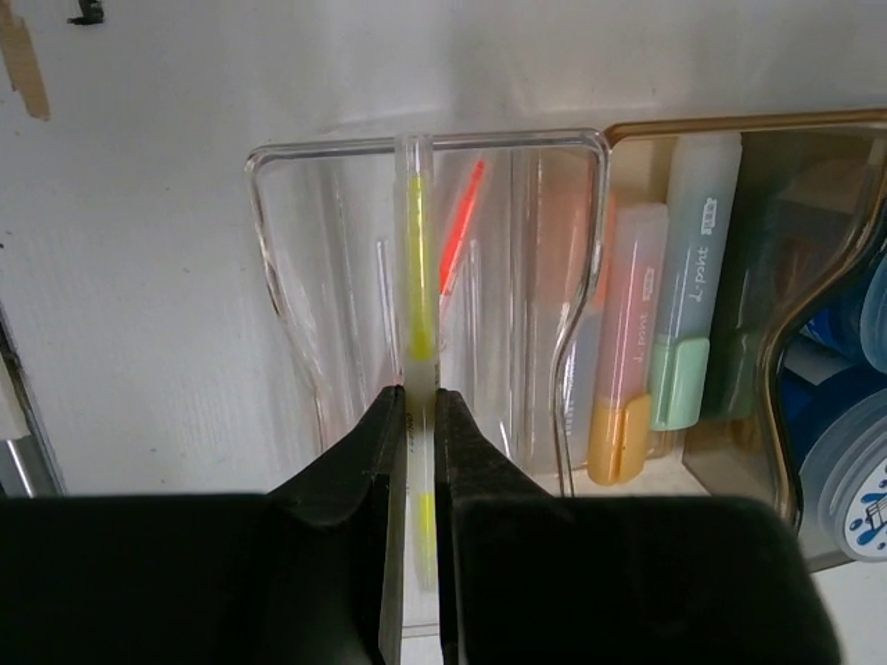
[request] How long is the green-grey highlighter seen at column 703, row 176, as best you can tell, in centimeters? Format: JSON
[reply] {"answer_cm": 11.3}
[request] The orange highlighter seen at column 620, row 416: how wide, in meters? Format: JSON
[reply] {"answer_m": 0.020}
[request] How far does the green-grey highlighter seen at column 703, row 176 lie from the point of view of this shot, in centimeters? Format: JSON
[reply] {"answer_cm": 18.2}
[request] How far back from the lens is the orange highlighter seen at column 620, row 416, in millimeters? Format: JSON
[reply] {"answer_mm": 213}
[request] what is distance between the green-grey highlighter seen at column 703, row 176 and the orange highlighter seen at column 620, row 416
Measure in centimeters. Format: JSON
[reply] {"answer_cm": 9.3}
